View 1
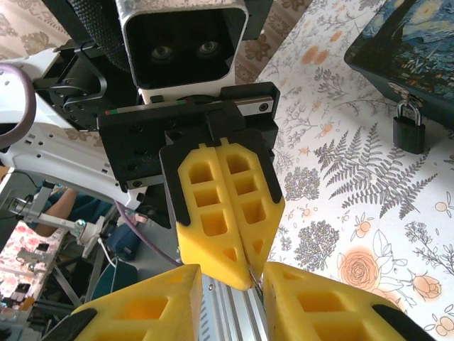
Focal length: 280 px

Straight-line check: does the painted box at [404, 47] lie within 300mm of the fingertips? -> yep
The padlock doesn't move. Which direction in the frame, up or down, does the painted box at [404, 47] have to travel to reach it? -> down
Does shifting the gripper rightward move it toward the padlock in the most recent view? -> yep
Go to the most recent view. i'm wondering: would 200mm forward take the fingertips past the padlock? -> yep
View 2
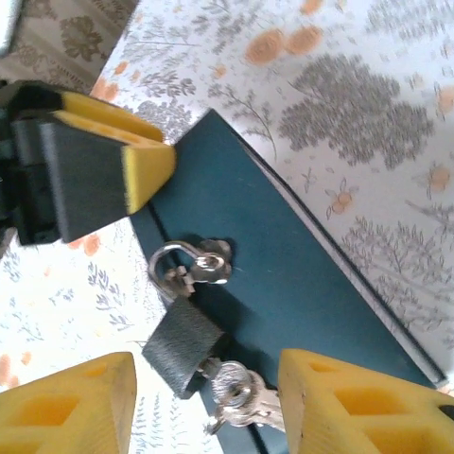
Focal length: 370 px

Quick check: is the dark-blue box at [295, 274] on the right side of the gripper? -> yep
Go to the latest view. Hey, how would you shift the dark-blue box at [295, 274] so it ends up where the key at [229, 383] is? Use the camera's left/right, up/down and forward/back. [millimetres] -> left by 27; down by 39; back by 11
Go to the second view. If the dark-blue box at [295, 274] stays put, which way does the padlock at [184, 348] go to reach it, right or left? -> right
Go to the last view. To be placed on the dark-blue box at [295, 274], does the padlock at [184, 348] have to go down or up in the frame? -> up
